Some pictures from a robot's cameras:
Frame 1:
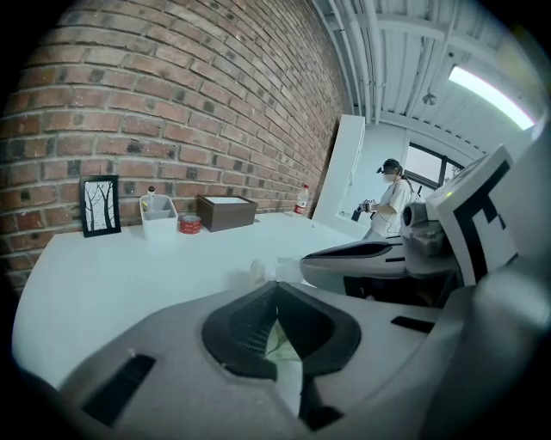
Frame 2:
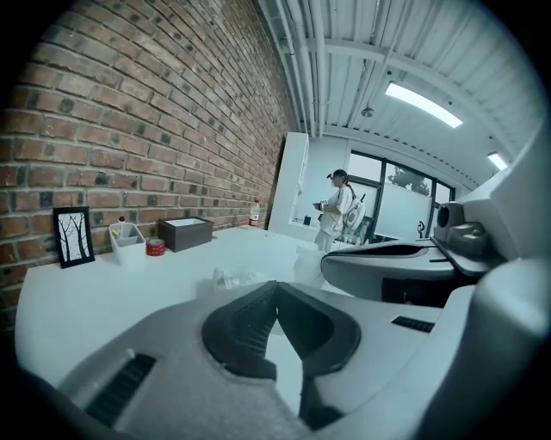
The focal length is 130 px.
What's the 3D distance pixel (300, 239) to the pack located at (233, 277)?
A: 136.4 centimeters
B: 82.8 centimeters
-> A
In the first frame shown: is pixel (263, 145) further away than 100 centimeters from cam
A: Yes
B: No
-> B
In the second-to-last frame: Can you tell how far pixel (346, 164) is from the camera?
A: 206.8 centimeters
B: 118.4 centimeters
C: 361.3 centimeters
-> B
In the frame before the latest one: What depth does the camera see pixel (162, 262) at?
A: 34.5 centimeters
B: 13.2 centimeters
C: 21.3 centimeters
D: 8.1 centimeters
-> C
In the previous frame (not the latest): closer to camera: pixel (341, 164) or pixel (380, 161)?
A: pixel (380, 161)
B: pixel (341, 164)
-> B
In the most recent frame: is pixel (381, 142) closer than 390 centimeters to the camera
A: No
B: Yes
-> B
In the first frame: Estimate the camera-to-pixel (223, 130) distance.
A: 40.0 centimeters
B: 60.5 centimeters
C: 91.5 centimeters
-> A
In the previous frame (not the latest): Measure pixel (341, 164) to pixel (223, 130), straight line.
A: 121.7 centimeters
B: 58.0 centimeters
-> A
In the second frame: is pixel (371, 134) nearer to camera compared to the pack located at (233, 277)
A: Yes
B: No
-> B
